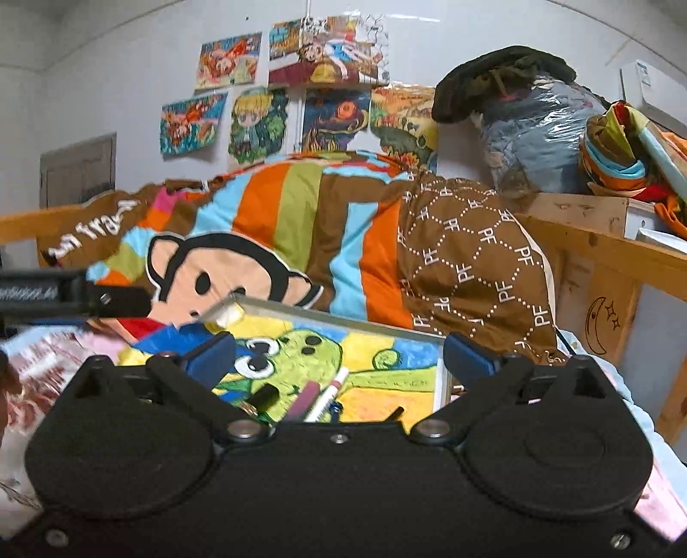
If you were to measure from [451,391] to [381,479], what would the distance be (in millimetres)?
434

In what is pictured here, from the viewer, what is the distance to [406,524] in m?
0.035

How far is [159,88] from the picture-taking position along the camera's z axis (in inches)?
66.27

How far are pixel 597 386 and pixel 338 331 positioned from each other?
1.619ft

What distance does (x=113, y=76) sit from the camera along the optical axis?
1.675 m

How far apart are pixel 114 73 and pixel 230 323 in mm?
2563

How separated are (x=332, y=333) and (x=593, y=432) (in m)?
0.509

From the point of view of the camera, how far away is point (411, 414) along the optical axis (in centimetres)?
38.1

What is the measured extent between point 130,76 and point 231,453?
8.878ft

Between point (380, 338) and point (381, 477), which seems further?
point (380, 338)

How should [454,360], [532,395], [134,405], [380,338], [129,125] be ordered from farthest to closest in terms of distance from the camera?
[129,125], [380,338], [454,360], [532,395], [134,405]

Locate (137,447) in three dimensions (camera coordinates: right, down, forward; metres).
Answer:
(-0.039, 0.034, 0.044)

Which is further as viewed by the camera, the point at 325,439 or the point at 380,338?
the point at 380,338

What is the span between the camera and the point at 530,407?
0.190 feet

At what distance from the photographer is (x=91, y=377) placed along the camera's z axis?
2.70 inches

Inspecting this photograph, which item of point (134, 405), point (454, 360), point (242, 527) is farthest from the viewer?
point (454, 360)

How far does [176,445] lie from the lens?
4.7 cm

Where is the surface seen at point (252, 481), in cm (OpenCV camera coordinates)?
(-1.5, 3.5, 4.3)

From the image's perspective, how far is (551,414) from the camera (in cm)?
5.4

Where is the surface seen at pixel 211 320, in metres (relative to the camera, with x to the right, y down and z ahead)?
(-0.241, 0.095, 0.537)

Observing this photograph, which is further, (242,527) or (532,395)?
(532,395)

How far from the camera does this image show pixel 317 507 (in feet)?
0.127

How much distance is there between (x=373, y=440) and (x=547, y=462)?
0.112 feet
